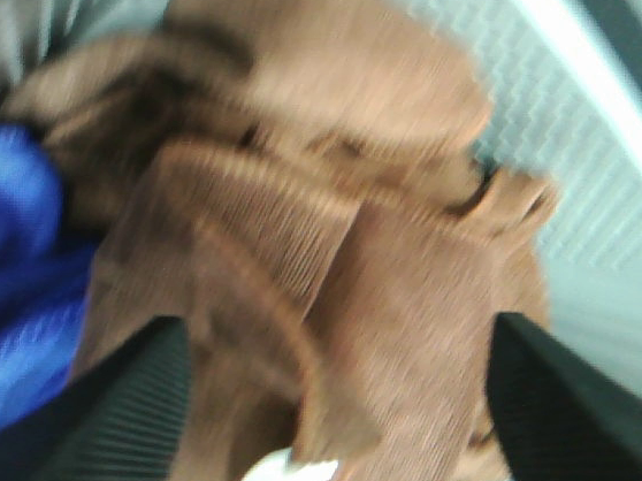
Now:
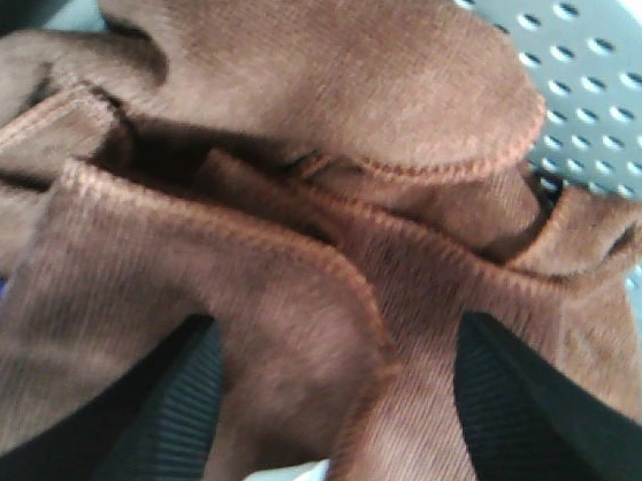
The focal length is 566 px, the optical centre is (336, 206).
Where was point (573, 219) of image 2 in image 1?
[503, 189]
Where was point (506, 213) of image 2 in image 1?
[457, 186]
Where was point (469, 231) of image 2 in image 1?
[431, 200]
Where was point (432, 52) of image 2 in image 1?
[426, 59]
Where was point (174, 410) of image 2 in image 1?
on the gripper
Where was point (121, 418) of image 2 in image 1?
on the gripper
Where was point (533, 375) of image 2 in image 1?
on the gripper
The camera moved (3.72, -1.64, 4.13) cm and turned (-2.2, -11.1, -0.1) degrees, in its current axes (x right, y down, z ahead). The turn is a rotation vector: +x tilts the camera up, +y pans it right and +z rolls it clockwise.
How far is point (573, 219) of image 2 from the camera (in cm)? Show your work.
In image 1: (503, 189)
Lens distortion: small
With the camera's turn undone = (503, 189) rotated by (2.2, 11.1, 0.1) degrees = (632, 165)
Disparity in x = 632 - 573 = 59 px
Pixels from centre = 632 - 336 = 296 px
Depth = (focal length * move right - pixels from centre * move ahead) / disparity = (566 * 3.72 - 296 * 4.13) / 59 = (2105.52 - 1222.48) / 59 = 883.04 / 59 = 15.0 cm
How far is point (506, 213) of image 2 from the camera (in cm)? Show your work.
In image 1: (457, 186)
Lens distortion: small
With the camera's turn undone = (457, 186) rotated by (2.2, 11.1, 0.1) degrees = (579, 162)
Disparity in x = 579 - 506 = 73 px
Pixels from centre = 579 - 336 = 243 px
Depth = (focal length * move right - pixels from centre * move ahead) / disparity = (566 * 3.72 - 243 * 4.13) / 73 = (2105.52 - 1003.59) / 73 = 1101.93 / 73 = 15.1 cm
